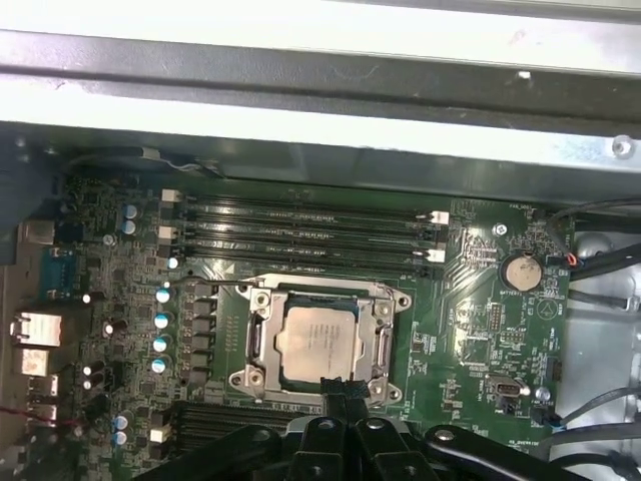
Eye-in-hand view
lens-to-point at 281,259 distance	24 centimeters
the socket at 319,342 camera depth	23 centimeters
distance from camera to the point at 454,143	8 centimeters
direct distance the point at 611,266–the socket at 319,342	18 centimeters
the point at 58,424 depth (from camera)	23 centimeters
